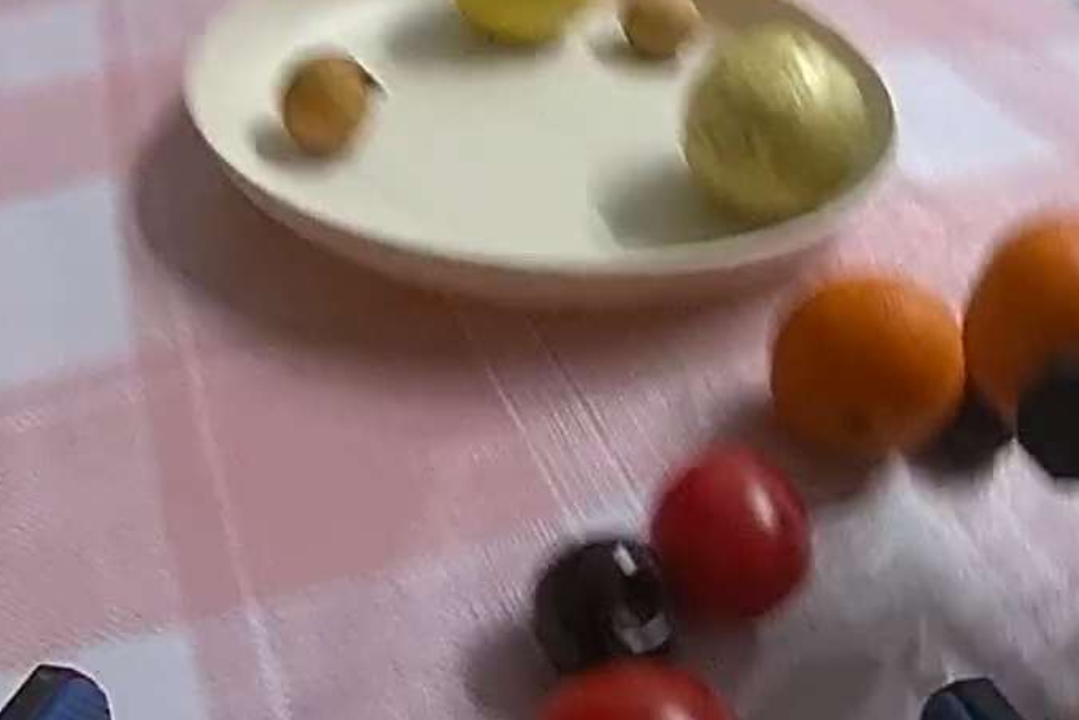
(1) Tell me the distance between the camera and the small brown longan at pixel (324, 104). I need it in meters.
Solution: 0.245 m
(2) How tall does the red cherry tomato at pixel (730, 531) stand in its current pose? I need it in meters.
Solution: 0.025 m
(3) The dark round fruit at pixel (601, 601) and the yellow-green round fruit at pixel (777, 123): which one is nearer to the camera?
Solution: the dark round fruit
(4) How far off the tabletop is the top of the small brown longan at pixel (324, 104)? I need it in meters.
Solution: 0.029 m
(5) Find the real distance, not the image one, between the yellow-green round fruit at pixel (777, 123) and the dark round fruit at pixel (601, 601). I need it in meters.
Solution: 0.126 m
